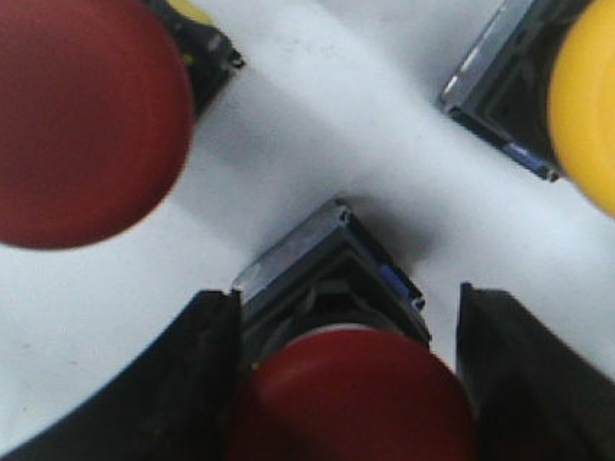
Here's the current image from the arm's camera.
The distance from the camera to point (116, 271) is 7.0 inches.
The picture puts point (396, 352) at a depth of 4.1 inches.
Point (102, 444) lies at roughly 3.0 inches from the camera.
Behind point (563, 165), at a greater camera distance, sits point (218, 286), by 3.1 inches.
